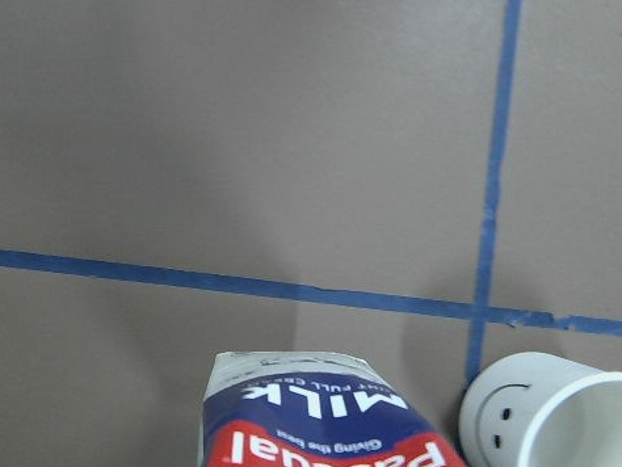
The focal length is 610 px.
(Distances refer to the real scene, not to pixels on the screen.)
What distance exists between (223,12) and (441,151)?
6.11 inches

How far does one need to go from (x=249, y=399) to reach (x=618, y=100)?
0.327 m

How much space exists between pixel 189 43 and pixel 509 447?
281 mm

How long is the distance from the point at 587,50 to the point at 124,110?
0.949ft

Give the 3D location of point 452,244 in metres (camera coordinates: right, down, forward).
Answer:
(0.086, 0.007, 0.380)

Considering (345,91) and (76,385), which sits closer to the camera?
(76,385)

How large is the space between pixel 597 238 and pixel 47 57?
351 millimetres

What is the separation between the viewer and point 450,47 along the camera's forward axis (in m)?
0.382

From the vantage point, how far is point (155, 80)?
0.354 m

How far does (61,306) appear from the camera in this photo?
1.126 ft

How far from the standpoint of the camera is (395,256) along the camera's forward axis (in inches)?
14.73

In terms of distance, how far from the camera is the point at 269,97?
36.4 centimetres

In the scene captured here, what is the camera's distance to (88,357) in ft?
1.131

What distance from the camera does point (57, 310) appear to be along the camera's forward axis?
343 millimetres

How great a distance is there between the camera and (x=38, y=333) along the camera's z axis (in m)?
0.341

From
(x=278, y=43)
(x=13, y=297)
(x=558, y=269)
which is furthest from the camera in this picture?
(x=558, y=269)

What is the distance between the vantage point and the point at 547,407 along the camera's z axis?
0.965 ft

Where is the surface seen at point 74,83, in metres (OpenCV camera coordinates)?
(-0.136, -0.087, 0.347)

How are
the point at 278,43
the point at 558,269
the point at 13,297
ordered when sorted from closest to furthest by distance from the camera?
1. the point at 13,297
2. the point at 278,43
3. the point at 558,269

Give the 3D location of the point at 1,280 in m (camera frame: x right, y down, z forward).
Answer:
(-0.176, 0.026, 0.339)

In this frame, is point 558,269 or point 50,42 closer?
point 50,42

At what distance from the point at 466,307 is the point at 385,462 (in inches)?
8.92

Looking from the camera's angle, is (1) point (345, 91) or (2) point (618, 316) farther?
(2) point (618, 316)
